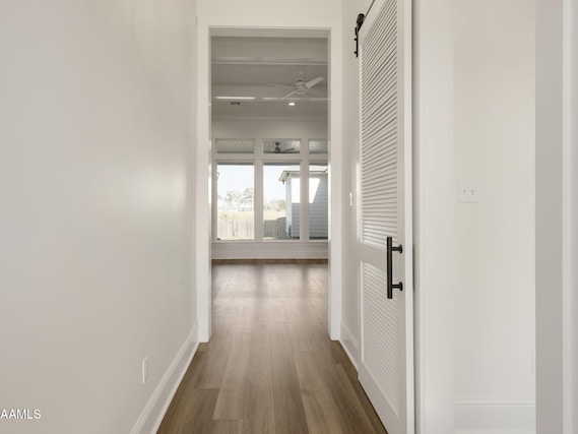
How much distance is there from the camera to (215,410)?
7.02ft

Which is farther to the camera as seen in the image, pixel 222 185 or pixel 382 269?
pixel 222 185

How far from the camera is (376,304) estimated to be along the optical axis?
7.25 ft

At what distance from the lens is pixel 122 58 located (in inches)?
59.3

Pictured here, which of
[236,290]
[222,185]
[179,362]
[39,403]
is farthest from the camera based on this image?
[222,185]

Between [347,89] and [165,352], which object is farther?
[347,89]

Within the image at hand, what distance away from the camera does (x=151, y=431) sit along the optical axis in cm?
185

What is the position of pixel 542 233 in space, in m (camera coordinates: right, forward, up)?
(0.61, 0.90, -0.04)

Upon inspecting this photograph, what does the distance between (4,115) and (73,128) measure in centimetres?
29

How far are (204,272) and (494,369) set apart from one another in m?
2.25

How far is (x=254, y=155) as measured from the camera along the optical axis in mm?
9207

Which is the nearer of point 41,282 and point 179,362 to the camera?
point 41,282

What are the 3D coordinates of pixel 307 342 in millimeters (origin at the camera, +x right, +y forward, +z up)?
(162, 3304, -1129)

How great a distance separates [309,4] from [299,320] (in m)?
3.13

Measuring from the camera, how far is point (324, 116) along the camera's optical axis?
29.7ft

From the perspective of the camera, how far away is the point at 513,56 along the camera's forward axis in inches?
78.5

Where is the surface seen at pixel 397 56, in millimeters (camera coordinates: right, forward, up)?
(517, 1760, 766)

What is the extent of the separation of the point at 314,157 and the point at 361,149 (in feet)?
22.3

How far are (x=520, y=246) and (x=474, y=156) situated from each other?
55 centimetres

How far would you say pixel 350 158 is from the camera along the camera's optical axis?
3.01 m

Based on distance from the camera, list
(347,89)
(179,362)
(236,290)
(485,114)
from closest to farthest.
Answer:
(485,114) < (179,362) < (347,89) < (236,290)

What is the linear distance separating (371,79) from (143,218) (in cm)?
160

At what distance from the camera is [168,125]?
230cm
